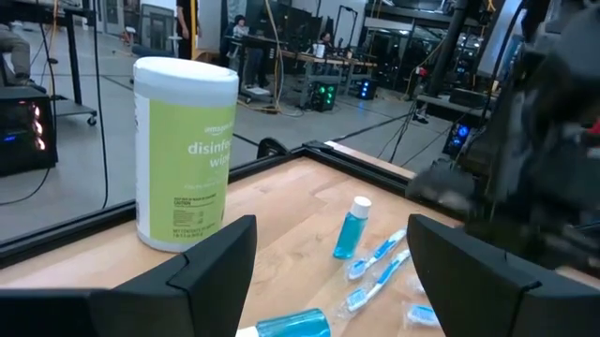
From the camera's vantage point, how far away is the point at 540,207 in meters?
0.226

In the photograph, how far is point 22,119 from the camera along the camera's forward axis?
189.1 cm

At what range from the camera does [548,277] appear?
63 millimetres

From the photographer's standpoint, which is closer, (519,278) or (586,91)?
(519,278)

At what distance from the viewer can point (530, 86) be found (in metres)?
0.221

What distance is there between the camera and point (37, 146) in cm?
199.7

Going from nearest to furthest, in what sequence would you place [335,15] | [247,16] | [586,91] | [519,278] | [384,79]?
[519,278], [586,91], [247,16], [335,15], [384,79]

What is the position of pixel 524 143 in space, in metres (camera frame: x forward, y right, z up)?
(0.235, 0.173, 0.022)

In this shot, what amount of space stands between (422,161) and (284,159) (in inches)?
127.67

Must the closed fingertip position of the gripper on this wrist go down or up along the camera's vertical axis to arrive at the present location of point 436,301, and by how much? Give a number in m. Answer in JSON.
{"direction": "down", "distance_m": 0.019}

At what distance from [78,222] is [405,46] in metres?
5.896

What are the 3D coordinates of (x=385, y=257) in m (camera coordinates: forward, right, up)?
(0.442, 0.121, -0.126)

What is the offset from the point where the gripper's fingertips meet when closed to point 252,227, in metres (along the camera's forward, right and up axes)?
(-0.010, -0.026, 0.001)

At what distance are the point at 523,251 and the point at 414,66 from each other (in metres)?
5.928

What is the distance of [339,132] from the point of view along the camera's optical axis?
4134 mm

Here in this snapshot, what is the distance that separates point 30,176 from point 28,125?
1.070 feet

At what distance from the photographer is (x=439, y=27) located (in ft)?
17.082

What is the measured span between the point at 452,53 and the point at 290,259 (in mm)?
1101

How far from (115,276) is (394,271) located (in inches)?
13.43

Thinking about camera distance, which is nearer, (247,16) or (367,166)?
(367,166)

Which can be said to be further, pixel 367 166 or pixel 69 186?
pixel 69 186

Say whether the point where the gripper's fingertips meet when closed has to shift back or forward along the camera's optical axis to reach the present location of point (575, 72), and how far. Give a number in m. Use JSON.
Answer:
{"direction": "forward", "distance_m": 0.078}

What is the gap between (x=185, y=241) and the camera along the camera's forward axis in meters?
0.364

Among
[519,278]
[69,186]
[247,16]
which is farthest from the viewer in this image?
[247,16]

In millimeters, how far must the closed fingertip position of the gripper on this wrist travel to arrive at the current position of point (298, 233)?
359

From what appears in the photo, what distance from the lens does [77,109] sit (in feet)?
9.408

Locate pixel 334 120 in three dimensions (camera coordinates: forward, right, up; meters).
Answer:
(4.681, 0.488, 0.789)
